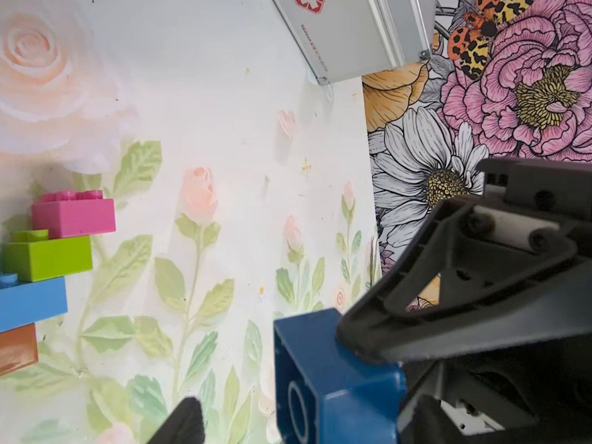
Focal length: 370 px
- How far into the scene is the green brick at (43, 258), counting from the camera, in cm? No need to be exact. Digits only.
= 20
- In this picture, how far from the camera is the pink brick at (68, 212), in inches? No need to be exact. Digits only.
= 8
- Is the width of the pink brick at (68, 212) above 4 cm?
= Nope
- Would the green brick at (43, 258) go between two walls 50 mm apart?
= Yep
